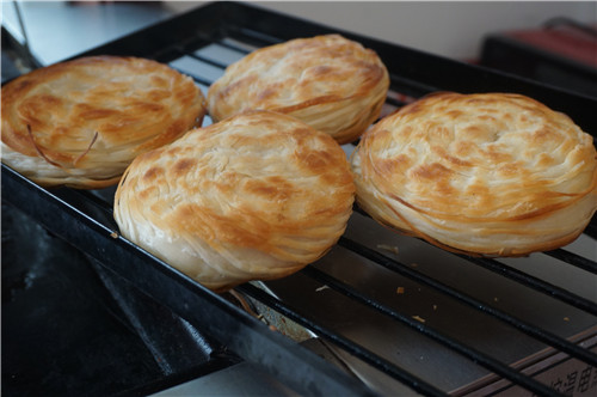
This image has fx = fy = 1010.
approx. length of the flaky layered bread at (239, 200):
0.110 m
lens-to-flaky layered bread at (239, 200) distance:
0.455 m
